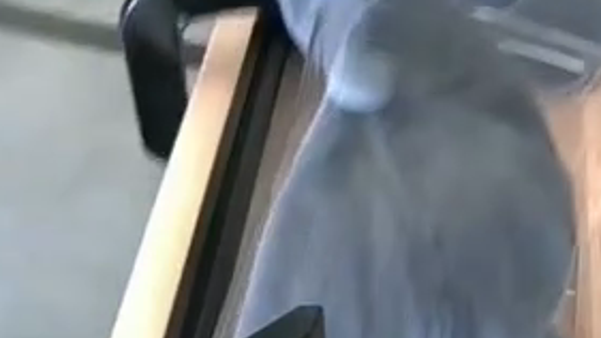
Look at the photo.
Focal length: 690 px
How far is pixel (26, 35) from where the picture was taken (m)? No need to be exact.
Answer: 1.6
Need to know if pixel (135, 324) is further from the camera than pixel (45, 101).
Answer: No.
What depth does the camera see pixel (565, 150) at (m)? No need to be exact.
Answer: 0.4
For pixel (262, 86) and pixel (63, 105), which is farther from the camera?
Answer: pixel (63, 105)
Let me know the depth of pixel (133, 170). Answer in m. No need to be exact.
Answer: 1.4
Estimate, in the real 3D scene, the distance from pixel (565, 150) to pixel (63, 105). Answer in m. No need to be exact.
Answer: 1.2
